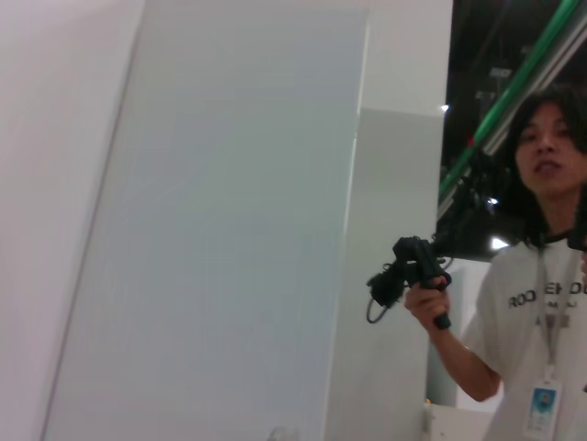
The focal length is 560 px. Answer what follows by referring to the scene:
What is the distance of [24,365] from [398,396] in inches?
52.81

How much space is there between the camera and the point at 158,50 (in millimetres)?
927

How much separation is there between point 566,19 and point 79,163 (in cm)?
338.8

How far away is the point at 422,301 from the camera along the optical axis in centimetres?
105.9

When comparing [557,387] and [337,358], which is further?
[337,358]

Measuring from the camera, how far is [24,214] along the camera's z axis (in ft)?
2.271

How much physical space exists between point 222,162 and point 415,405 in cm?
125.6

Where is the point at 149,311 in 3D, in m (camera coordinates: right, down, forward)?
(-0.207, 0.133, 0.839)

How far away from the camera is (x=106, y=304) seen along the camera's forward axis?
32.97 inches

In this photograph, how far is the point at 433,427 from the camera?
175.9cm

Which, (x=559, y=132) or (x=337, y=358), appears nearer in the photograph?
(x=559, y=132)

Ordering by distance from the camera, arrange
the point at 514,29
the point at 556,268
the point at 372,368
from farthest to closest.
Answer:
the point at 514,29 > the point at 372,368 > the point at 556,268

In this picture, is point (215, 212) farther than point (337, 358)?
No

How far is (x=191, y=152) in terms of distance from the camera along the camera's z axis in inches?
35.17

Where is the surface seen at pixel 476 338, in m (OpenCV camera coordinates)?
(0.386, 0.236, 1.148)

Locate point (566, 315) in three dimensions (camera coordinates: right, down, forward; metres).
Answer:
(0.487, 0.162, 0.985)

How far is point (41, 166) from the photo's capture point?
2.345 feet

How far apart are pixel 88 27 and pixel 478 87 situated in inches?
194.45

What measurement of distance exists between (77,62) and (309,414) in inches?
23.24

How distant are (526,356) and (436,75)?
4.251 feet

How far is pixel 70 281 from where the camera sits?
32.41 inches

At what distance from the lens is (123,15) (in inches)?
34.58

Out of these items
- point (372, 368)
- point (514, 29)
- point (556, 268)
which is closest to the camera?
point (556, 268)
